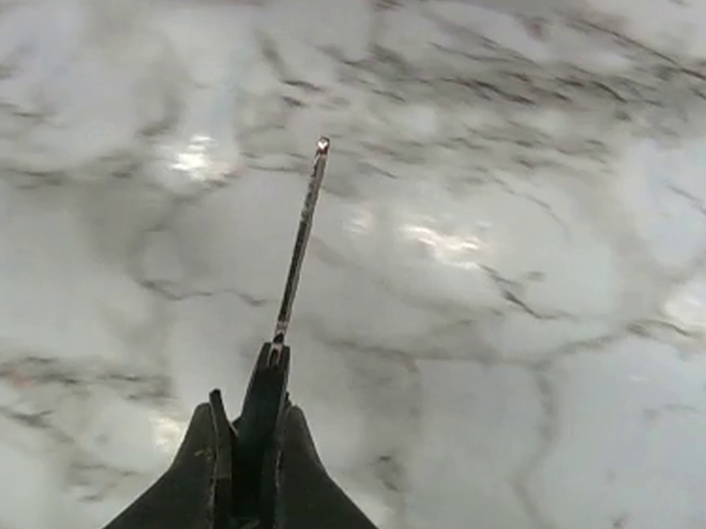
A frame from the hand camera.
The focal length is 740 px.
**Question:** I'd like the distance from the camera to pixel (191,371).
**Answer:** about 26.3 cm

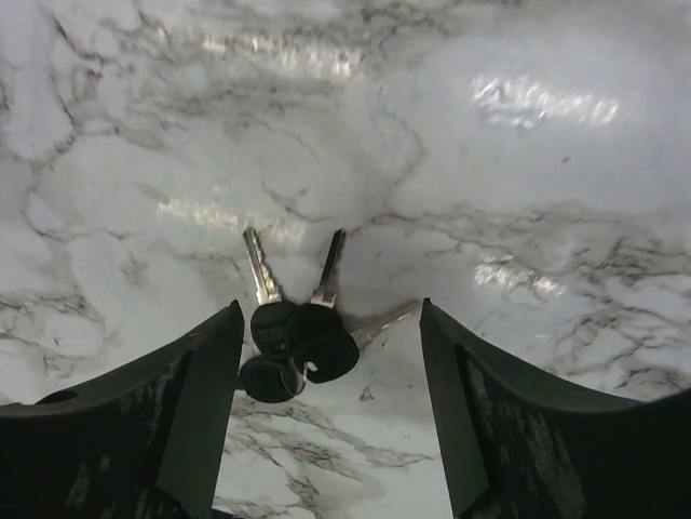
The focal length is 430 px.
**Question:** I'd like the distance from the camera to pixel (44,90).
**Answer:** about 18.7 cm

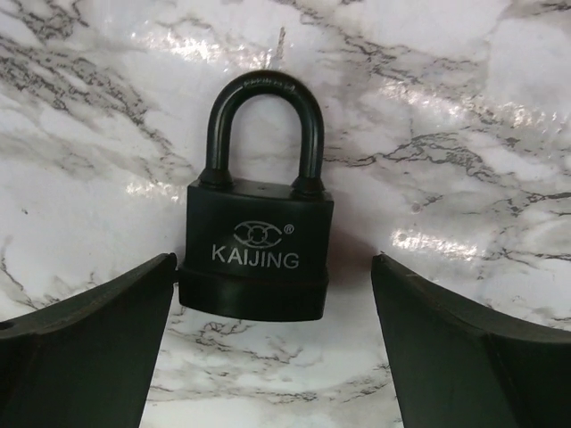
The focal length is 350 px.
**Question:** I'd like the distance from the camera to pixel (217,57).
**Answer:** about 12.7 cm

